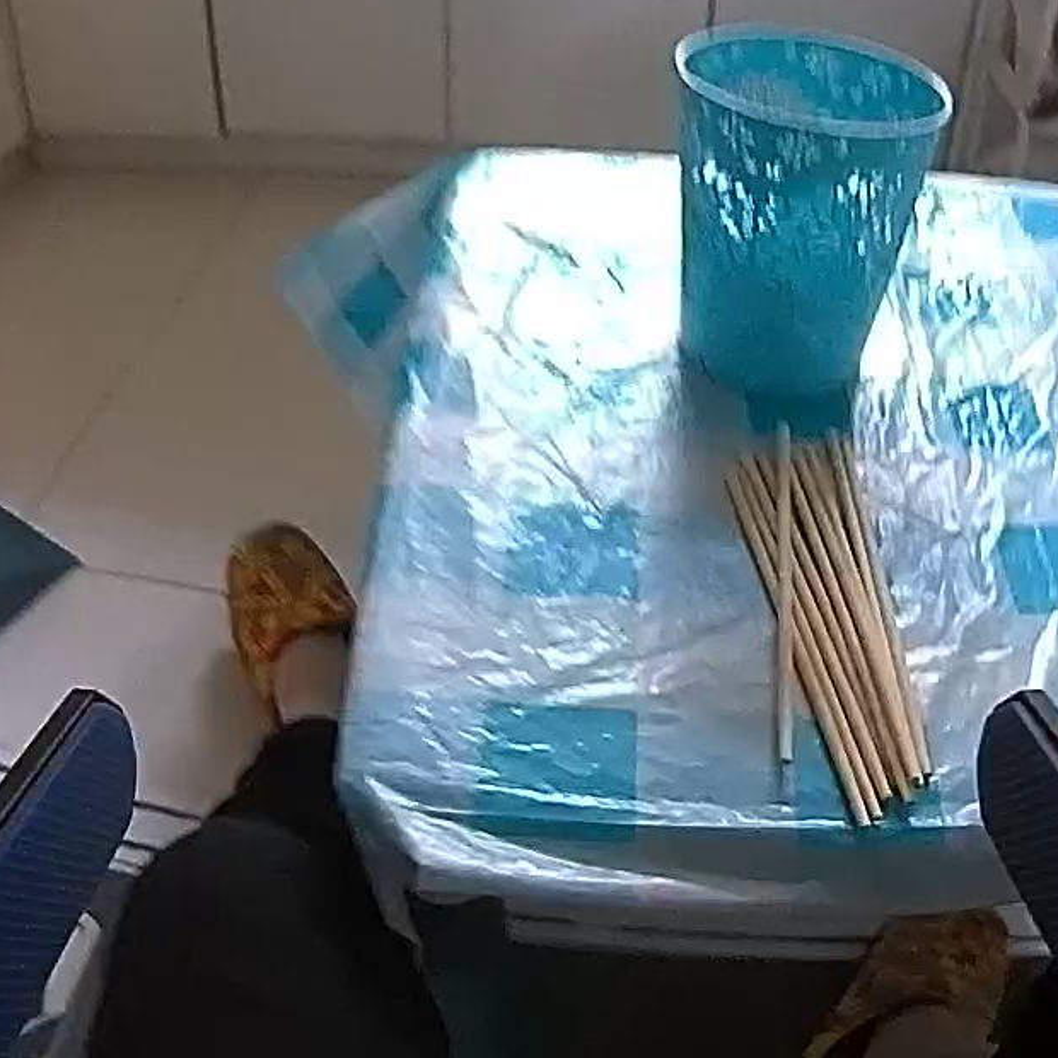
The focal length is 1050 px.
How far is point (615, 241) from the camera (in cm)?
64.9
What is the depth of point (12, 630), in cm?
92.7
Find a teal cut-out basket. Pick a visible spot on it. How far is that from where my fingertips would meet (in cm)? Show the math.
Where the fingertips would meet: pixel (548, 679), depth ≈ 13.1 cm
Teal cut-out basket: pixel (808, 140), depth ≈ 44.4 cm
Ahead = object depth - fingertip depth = 44.4 - 13.1 = 31.3 cm
Right of the fingertips ≈ 11.3 cm
Down from the fingertips ≈ -15.2 cm
Distance = √(ahead² + right² + down²) = √(31.3² + 11.3² + (-15.2)²) = 36.6 cm
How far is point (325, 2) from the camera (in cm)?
144.8
